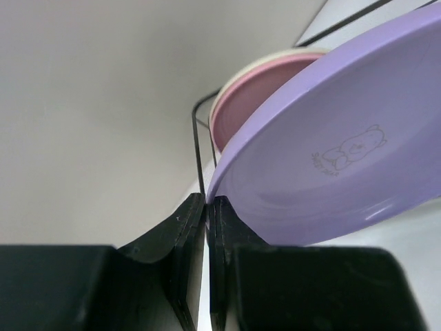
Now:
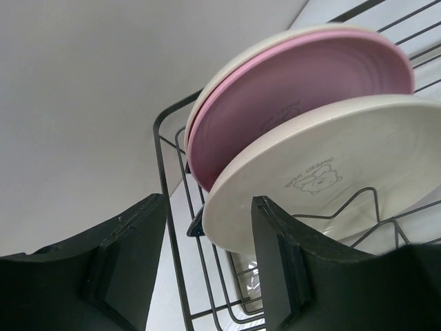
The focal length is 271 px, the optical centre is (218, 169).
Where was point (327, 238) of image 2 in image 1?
on the gripper
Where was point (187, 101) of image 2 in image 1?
[216, 93]
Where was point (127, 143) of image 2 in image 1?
[174, 124]
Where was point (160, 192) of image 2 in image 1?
[198, 161]
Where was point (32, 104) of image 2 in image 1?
[114, 99]
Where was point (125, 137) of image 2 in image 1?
[172, 120]
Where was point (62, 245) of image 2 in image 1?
on the gripper
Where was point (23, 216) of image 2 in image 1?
[107, 172]
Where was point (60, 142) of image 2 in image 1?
[130, 123]
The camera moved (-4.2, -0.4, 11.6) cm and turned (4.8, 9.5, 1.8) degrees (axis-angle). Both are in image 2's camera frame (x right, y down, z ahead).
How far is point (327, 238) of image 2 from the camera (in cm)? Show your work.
Match in image 1: it moves with the camera, so can't triangulate
Depth ≈ 8.5 cm
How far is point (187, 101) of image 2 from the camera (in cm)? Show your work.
Match in image 1: (216, 93)
Lens distortion: small
Corrected for the turn = (216, 93) rotated by (-4.8, -9.5, -1.8) degrees = (169, 117)
Parallax in x = 169 - 187 = -18 px
Pixels from centre = 169 - 218 = -49 px
Depth = (focal length · move right - pixels from centre · move ahead) / parallax = (271 · (-4.2) - (-49) · 11.6) / (-18) = (-1138.2 - (-568.4)) / (-18) = -569.8 / (-18) = 31.7 cm
